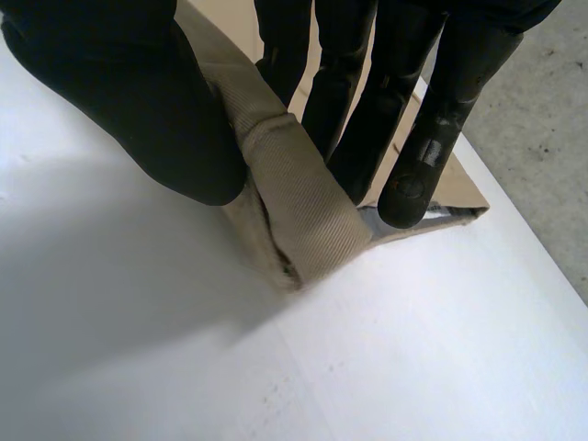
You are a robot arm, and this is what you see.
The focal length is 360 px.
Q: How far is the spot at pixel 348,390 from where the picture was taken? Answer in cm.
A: Around 16.4 centimetres.
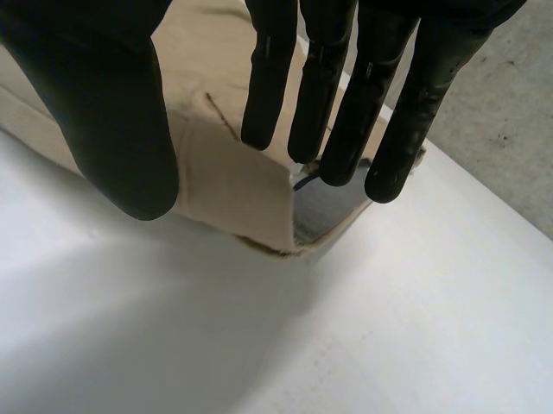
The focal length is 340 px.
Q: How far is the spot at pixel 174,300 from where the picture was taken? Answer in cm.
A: Around 15.0 centimetres.
